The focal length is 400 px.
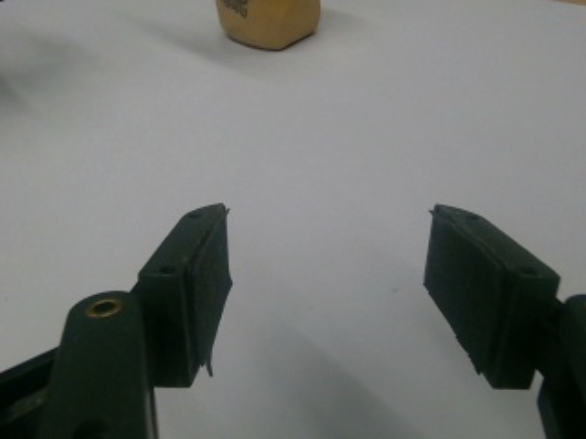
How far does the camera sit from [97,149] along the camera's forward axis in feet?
0.77

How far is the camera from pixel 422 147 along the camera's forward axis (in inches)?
8.29

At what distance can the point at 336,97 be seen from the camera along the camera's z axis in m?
0.25

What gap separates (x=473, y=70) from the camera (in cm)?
26.2

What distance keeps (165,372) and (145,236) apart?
0.12 metres

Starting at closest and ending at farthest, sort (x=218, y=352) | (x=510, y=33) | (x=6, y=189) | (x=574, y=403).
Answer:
(x=574, y=403)
(x=218, y=352)
(x=6, y=189)
(x=510, y=33)

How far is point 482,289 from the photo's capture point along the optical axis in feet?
0.26

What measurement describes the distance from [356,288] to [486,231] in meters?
0.07

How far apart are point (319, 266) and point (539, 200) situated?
4.11 inches

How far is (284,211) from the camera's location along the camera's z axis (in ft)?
0.61

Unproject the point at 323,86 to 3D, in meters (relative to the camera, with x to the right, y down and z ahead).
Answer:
(0.020, -0.088, 0.263)

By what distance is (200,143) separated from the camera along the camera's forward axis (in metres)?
0.23

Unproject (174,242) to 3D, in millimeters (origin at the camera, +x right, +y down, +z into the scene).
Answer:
(-24, 5, 82)

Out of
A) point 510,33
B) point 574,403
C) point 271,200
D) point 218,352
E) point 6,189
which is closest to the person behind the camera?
point 574,403

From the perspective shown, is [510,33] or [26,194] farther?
[510,33]

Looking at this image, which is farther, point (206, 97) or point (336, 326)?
point (206, 97)

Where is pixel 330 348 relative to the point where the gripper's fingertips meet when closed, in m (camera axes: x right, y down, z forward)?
(0.004, 0.039, 0.027)

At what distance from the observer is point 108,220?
192 mm

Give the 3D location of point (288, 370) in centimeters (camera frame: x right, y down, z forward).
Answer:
(-0.2, 5.1, 13.5)

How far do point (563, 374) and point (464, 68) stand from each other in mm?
246

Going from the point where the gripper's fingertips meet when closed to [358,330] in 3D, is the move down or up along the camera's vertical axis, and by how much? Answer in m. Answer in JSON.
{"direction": "down", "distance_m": 0.033}

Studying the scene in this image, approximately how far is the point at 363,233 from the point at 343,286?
29mm

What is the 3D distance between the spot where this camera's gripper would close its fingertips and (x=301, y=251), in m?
0.06

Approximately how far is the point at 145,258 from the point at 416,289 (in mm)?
114

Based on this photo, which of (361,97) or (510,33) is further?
(510,33)

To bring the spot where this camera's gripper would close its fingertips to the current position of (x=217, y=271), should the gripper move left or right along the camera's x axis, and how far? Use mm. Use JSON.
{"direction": "left", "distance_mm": 26}

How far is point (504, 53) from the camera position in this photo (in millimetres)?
274
